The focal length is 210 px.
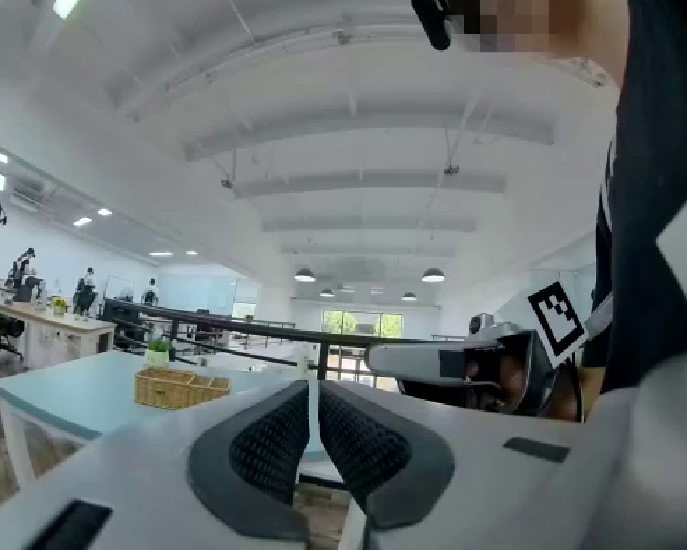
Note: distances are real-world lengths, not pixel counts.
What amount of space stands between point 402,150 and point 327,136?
1.152m

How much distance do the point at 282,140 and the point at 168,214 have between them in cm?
209.2

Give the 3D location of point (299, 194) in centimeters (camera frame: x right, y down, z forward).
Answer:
(-86.4, -165.3, 409.2)

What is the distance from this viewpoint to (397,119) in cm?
232.1

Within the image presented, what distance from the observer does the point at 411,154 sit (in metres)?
3.036

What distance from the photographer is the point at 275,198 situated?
421.8 cm

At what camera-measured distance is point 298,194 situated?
4.088 metres

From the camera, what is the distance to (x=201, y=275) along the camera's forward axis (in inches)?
197.84

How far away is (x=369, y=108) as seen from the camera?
2.265 m

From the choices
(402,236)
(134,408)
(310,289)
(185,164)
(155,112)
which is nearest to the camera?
(134,408)

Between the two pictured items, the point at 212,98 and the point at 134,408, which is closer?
the point at 134,408

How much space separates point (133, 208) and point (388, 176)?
405.9cm

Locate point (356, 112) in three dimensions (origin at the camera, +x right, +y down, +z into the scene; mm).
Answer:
(232, -2054, 2322)

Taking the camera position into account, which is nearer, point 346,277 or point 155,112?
point 155,112

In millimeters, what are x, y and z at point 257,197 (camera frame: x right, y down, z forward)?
(-1799, -1688, 4124)

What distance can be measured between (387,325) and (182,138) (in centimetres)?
654.8

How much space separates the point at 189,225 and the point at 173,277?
117.77 inches

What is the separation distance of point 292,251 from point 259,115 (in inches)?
159.21

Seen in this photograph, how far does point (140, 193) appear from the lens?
197.8 centimetres

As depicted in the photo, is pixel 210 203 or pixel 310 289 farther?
pixel 310 289

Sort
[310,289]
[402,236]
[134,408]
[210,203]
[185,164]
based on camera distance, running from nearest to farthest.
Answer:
[134,408]
[185,164]
[210,203]
[402,236]
[310,289]

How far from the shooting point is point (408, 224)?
4804mm

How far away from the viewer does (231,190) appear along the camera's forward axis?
3.698 meters
